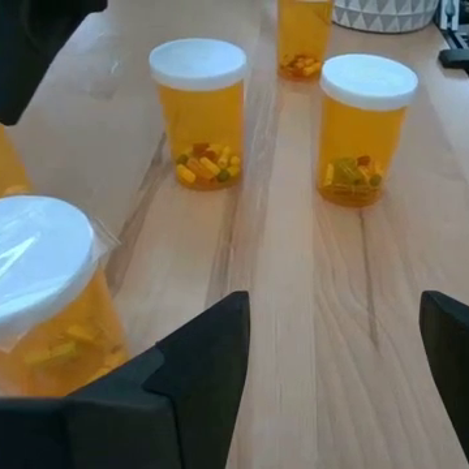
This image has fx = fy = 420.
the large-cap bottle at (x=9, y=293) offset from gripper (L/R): Left by 7.7 cm.
